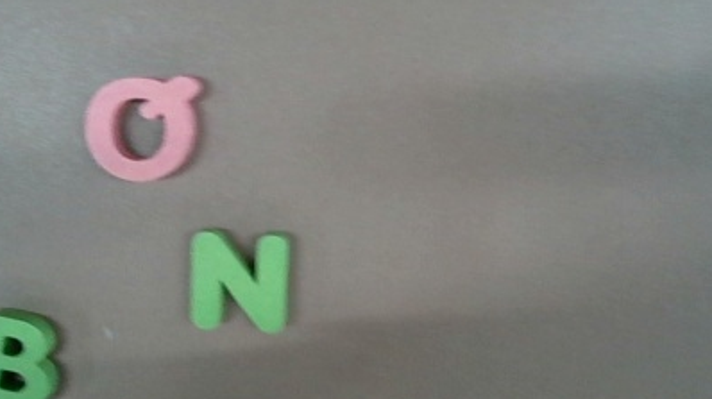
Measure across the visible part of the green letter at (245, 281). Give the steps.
Actual size ≈ 3.1 cm
Endpoints: (190, 280), (288, 283)
Size in pixels = √((288 - 190)² + (283 - 280)²) = 98 px
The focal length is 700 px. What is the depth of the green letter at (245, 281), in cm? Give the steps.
Depth = focal length × actual size / size in pixels = 700 × 3.1 / 98 = 22.1 cm
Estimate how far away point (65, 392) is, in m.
0.23
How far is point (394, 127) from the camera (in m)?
0.21
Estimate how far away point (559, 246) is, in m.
0.22
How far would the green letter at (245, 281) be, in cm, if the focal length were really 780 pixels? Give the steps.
Depth = focal length × actual size / size in pixels = 780 × 3.1 / 98 = 24.7 cm
